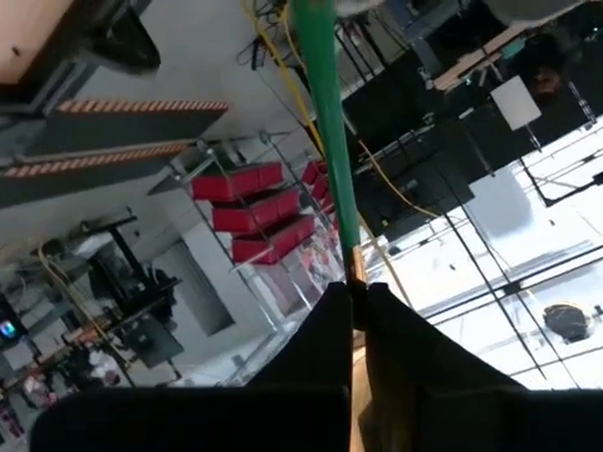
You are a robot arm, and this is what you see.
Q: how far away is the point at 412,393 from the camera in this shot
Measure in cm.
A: 6.0 cm.
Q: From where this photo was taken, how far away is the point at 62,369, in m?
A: Roughly 3.750 m.
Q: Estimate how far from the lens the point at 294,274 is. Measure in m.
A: The depth is 3.559 m.
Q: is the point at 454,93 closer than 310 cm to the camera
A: Yes
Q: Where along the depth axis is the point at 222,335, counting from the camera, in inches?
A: Depth: 168.4 in.
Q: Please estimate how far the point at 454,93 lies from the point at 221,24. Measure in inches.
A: Somewhere around 54.8 in.
